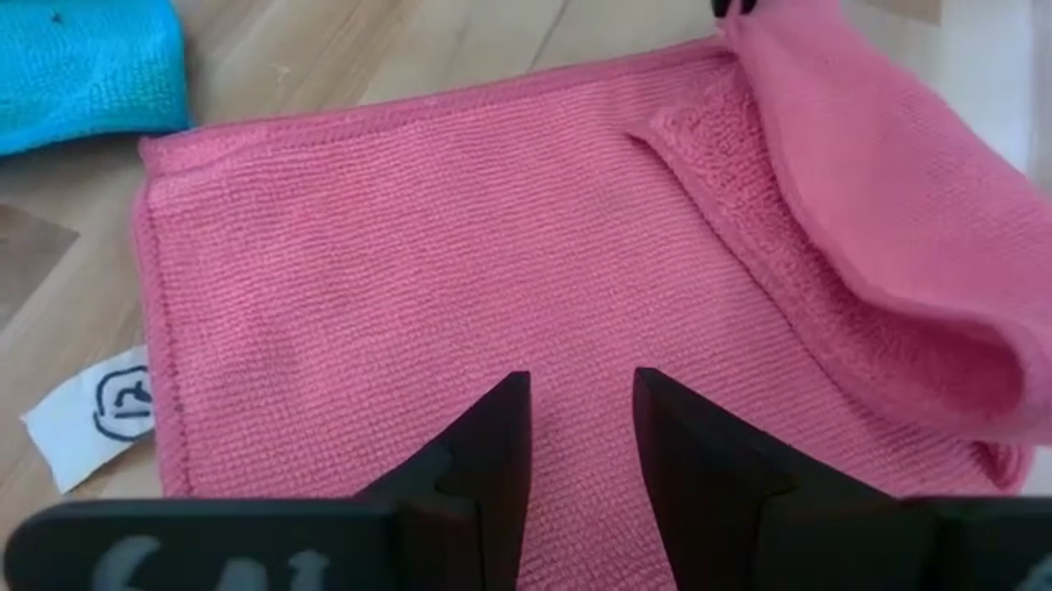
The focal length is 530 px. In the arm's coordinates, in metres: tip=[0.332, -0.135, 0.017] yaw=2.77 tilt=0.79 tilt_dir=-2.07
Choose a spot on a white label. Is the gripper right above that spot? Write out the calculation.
White label: at (99, 409)
Going straight down, the gripper lands at: (563, 414)
Error right in the picture: about -0.106 m
Error up in the picture: about -0.001 m
Picture right, in the arm's axes = (cos(yaw), sin(yaw)) = (cos(2.77), sin(2.77)) = (-0.932, 0.363)
Picture up, in the arm's axes = (-sin(yaw), cos(yaw)) = (-0.363, -0.932)
Move = error right * picture right + error up * picture up = -0.106 * (-0.932, 0.363) + (-0.001) * (-0.363, -0.932) = (0.099, -0.038) m
New position = tip + move = (0.332, -0.135) + (0.099, -0.038) = (0.431, -0.173) m
Distance to move = sqrt(0.099^2 + (-0.038)^2) = 0.106 m
Lined up (within 0.02 m)? 0.106 >= 0.02, so no
